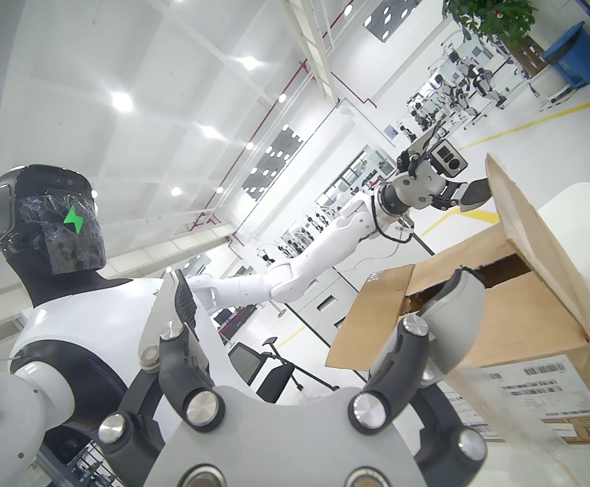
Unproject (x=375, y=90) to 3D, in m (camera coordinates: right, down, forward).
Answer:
(1.678, -3.216, 4.231)

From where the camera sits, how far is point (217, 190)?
5.65 m

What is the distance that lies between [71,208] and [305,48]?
497.4 cm

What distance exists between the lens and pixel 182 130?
3.80m

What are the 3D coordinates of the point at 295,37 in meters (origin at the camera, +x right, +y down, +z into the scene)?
(0.065, -3.971, 3.828)

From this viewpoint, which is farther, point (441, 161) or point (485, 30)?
point (485, 30)

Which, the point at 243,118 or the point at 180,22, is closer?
the point at 180,22

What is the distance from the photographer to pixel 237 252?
5.81 m

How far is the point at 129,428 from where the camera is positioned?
0.07 metres

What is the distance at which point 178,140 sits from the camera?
3.89m

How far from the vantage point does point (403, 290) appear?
1.550 ft

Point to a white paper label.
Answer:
[539,383]

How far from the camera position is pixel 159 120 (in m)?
3.38

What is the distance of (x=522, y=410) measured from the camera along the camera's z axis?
21.9 centimetres

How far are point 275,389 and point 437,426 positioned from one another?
58.46 inches

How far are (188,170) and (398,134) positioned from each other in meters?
4.33

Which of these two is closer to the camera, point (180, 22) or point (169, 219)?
point (180, 22)

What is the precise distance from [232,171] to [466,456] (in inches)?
238.58
